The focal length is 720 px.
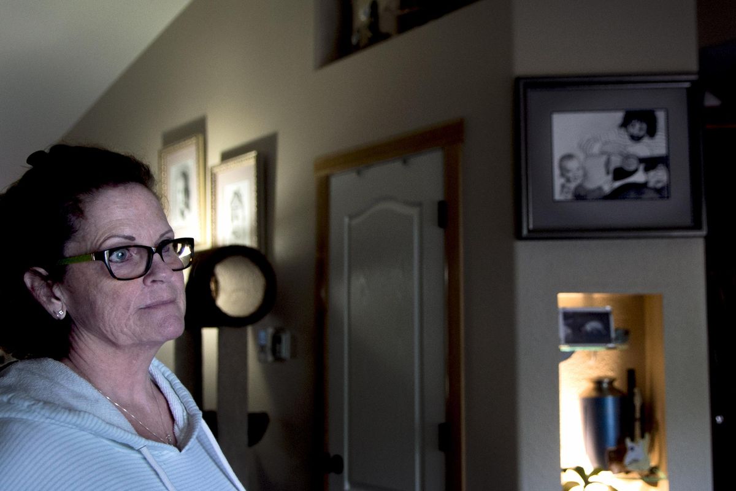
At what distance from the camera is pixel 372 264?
3.08 meters

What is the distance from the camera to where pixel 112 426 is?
1063 millimetres

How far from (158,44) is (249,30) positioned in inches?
50.3

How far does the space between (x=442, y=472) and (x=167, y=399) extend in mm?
1607

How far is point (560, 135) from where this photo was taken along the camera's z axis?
249 centimetres

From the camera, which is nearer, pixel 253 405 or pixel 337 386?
pixel 337 386

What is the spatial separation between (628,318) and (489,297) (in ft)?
1.63

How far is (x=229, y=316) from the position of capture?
295cm

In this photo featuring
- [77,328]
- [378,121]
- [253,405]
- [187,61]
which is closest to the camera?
[77,328]

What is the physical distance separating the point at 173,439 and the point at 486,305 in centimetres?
149

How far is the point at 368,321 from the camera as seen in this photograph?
3.07 meters

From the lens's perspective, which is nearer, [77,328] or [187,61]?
[77,328]

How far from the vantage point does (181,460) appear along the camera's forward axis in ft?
3.88

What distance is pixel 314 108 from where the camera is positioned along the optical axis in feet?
11.3

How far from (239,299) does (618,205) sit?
1.59 m

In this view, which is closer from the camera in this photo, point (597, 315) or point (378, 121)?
point (597, 315)

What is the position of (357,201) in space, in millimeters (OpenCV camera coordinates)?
(-44, -194, 3154)

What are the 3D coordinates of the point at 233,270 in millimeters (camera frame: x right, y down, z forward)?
(-570, 106, 3068)

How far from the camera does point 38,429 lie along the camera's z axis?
3.26ft

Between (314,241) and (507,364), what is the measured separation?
49.6 inches

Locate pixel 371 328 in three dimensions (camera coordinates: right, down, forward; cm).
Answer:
(2, 35, 306)

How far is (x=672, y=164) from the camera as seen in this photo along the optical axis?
96.8 inches

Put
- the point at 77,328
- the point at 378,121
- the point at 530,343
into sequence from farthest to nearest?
the point at 378,121
the point at 530,343
the point at 77,328
